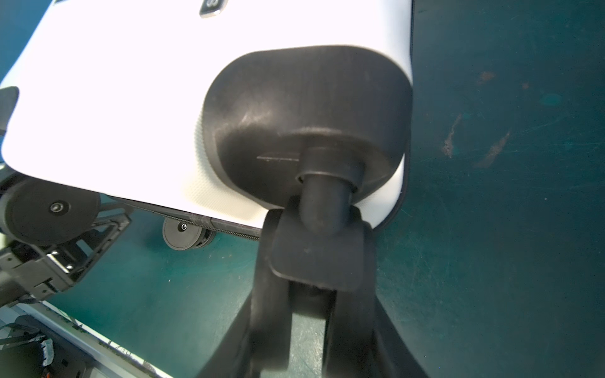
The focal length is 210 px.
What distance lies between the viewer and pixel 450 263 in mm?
230

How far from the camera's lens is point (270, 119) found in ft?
0.21

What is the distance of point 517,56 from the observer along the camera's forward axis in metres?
0.27

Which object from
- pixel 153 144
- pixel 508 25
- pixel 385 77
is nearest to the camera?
pixel 385 77

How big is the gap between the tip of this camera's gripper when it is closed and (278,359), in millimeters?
32

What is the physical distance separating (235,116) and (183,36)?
6.5cm

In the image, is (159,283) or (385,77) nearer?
(385,77)

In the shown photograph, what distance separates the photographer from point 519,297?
0.21 metres

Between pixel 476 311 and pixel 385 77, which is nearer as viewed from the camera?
pixel 385 77

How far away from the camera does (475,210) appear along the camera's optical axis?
23.7 centimetres

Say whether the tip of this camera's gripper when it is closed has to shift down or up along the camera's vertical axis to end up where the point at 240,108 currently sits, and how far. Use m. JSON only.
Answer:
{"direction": "up", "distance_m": 0.072}

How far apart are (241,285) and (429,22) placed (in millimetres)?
447

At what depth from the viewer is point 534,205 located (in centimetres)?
22.3

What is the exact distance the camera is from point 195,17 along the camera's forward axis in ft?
0.34

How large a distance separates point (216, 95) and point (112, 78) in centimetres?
8.2

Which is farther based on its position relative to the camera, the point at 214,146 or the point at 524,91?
the point at 524,91

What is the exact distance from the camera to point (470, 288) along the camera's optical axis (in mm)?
220

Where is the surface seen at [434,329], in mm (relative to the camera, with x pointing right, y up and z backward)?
(136, -146, -219)

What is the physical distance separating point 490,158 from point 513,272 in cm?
11.5

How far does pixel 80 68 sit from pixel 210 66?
3.60 inches

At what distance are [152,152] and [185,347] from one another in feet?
0.99

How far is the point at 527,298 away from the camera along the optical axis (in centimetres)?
20.6

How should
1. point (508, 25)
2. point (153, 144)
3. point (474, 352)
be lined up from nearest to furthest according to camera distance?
point (153, 144), point (474, 352), point (508, 25)

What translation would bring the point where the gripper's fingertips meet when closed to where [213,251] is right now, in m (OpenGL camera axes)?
(-0.131, -0.050, -0.217)

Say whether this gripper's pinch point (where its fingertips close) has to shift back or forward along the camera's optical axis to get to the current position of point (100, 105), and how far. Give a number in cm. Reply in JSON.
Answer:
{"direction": "forward", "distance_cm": 2.1}

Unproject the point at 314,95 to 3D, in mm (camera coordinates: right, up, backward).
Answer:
(3, 23, -62)

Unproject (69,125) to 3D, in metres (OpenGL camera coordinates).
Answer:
(-0.137, 0.029, -0.124)
